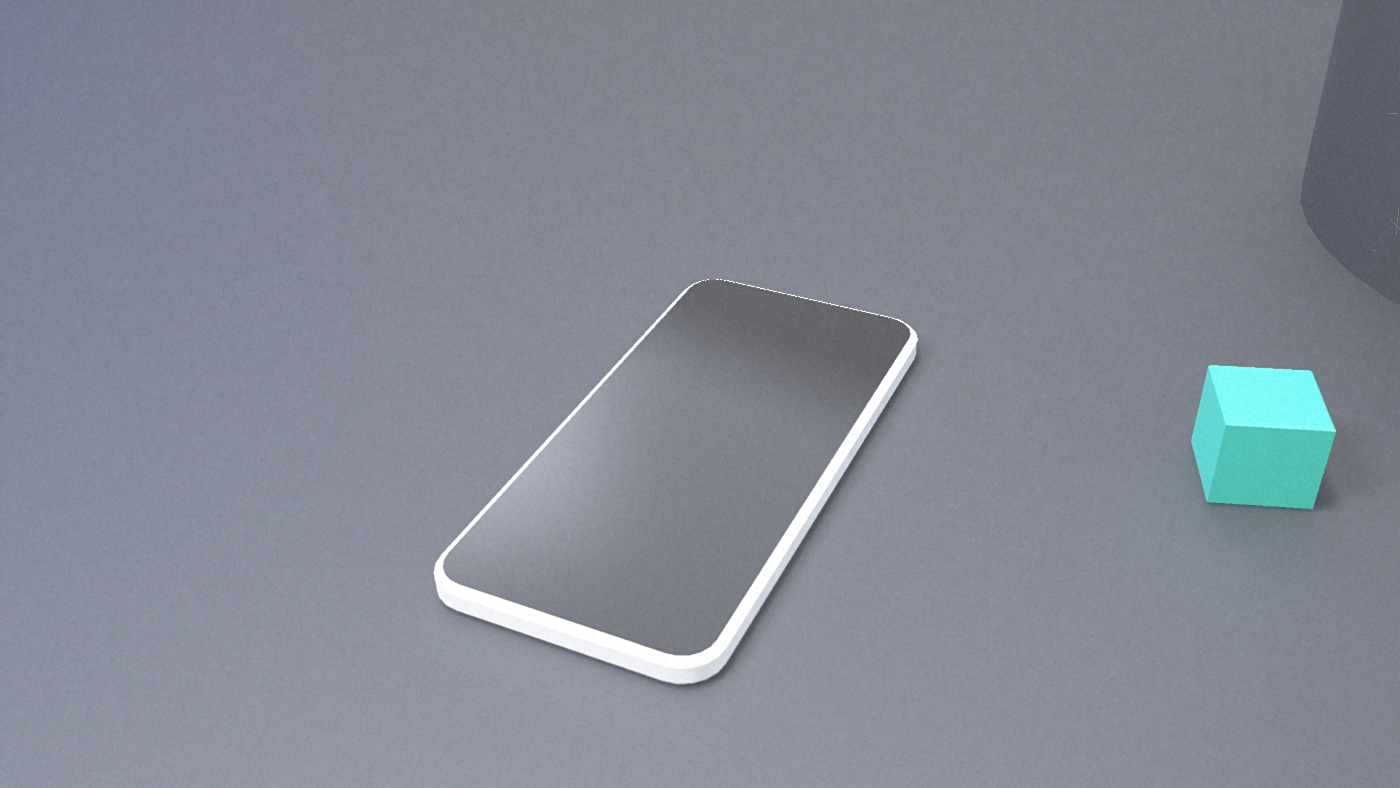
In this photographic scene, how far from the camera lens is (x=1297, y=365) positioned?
42.4 cm

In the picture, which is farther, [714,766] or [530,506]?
[530,506]

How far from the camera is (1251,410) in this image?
1.184 feet

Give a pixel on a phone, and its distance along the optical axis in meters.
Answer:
(682, 481), 0.370 meters

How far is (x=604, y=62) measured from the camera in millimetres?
624

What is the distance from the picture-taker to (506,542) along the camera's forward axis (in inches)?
13.84

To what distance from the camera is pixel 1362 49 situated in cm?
44.8

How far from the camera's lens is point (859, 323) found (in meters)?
0.432

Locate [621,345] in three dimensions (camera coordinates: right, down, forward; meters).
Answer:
(-0.024, -0.015, 0.439)

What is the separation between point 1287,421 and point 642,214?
0.778ft

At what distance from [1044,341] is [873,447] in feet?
0.256

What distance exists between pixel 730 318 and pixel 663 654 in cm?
14.2

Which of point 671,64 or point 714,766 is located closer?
point 714,766

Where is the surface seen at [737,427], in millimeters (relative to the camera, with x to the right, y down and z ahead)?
(10, 9, 389)

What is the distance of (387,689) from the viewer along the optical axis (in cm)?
32.3

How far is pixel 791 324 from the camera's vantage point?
0.432m

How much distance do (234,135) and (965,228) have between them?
11.47 inches
